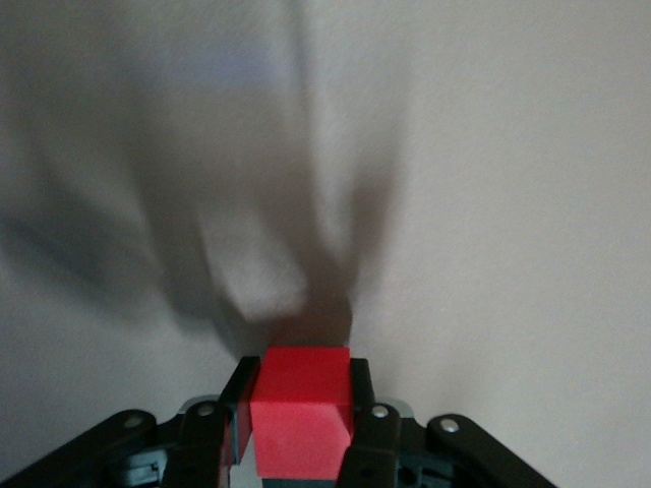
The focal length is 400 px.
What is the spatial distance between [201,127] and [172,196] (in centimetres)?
2.6

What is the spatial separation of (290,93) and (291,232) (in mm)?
47

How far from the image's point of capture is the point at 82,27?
10.6 cm

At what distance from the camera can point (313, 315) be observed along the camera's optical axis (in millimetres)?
159

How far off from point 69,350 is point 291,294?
89 mm

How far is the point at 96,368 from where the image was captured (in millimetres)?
158

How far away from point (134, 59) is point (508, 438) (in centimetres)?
23.4

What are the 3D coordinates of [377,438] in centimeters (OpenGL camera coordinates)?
(1.3, -4.9, -10.0)

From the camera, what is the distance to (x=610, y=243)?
15.8 centimetres

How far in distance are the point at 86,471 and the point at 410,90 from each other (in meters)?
0.134

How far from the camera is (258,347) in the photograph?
163mm

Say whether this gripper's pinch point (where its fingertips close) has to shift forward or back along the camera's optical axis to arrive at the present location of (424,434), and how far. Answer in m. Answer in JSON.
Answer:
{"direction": "back", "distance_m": 0.051}

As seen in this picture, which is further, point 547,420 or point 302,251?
point 547,420

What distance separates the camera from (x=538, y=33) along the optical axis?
120 mm

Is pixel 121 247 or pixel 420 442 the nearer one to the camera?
pixel 420 442

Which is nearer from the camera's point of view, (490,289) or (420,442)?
(420,442)

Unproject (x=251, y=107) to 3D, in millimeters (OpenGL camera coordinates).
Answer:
(-23, 43, -119)

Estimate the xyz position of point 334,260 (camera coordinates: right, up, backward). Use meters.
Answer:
(0.002, -0.005, -0.149)

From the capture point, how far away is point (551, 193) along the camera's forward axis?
0.478ft

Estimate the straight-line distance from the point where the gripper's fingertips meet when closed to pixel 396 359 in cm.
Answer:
4.3

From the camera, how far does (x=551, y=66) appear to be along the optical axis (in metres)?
0.125

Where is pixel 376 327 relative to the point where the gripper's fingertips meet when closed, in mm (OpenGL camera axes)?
(30, 29, -1)

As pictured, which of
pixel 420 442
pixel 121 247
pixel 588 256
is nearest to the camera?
pixel 420 442

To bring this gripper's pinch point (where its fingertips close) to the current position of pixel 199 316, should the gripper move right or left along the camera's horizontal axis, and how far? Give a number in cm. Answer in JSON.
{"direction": "left", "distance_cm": 4.0}

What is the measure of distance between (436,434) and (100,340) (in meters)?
0.128

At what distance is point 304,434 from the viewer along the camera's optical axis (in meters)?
0.127

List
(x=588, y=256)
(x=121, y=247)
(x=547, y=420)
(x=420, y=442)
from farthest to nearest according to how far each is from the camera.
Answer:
(x=547, y=420) → (x=588, y=256) → (x=121, y=247) → (x=420, y=442)
